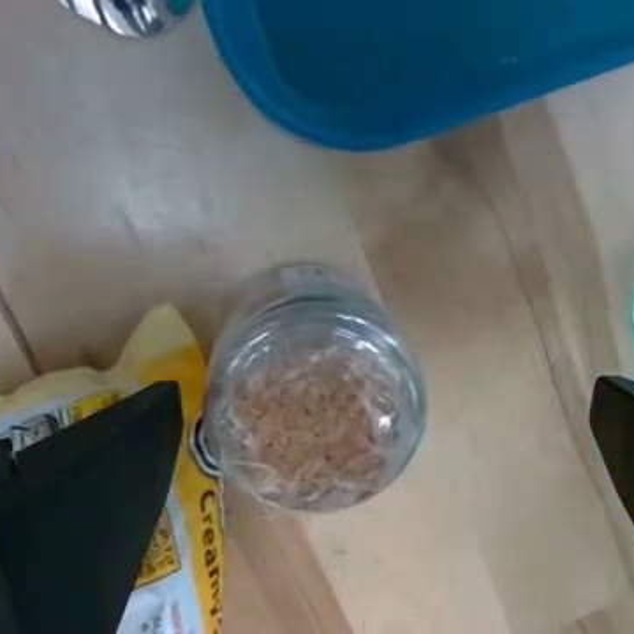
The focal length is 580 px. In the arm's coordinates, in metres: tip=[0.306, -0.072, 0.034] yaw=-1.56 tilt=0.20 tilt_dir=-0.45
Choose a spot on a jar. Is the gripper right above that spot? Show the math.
Jar: pixel (317, 384)
Where the gripper would land: (404, 412)
Error right in the picture ≈ -0.016 m
Error up in the picture ≈ 0.010 m
Picture right, in the arm's axes = (cos(yaw), sin(yaw)) = (cos(-1.56), sin(-1.56)) = (0.011, -1.000)
Picture up, in the arm's axes = (-sin(yaw), cos(yaw)) = (1.000, 0.011)
Move = error right × picture right + error up × picture up = -0.016 × (0.011, -1.000) + 0.010 × (1.000, 0.011) = (0.010, 0.016) m
Target = tip + move = (0.306, -0.072) + (0.010, 0.016) = (0.316, -0.056) m
Length of the move = √(0.010² + 0.016²) = 0.019 m
Lined up (within 0.02 m)? 0.019 < 0.02, so yes
